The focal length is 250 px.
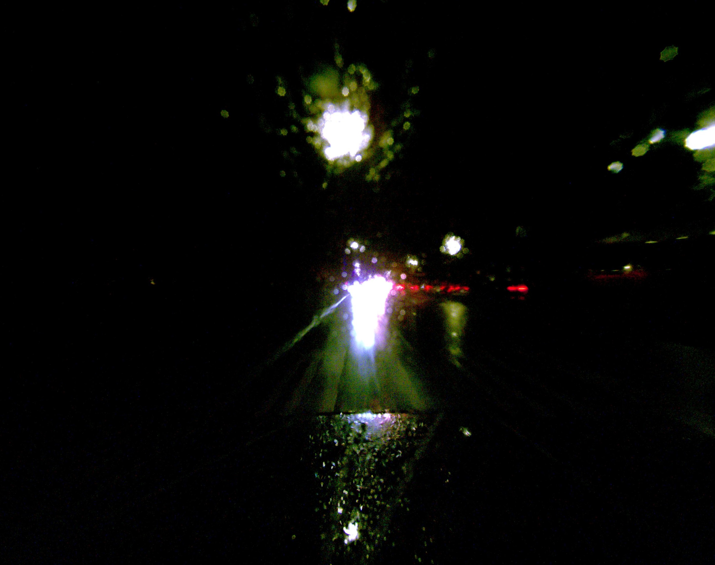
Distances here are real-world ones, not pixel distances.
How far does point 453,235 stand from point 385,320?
7639cm

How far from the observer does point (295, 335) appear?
25.9ft

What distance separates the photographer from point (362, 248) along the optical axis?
2992 centimetres

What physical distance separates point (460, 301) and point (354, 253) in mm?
32224

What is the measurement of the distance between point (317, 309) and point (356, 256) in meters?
35.1

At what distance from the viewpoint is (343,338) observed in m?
7.65

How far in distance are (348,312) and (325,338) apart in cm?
711

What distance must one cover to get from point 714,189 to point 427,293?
25378 mm

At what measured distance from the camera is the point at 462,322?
10.4m

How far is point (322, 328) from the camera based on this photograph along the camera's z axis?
9.53m

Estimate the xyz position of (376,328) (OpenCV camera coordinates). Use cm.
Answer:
(65, 163, 951)

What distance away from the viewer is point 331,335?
8.32 metres

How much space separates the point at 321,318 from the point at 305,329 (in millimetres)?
2869

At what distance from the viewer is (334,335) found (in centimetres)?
817

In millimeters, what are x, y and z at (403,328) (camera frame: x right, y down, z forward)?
(1637, 1583, 9135)

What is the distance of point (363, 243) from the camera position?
2842 cm

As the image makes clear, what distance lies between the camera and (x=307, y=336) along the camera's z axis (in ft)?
27.4

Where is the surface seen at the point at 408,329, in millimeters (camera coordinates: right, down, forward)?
(1775, 1589, 9003)
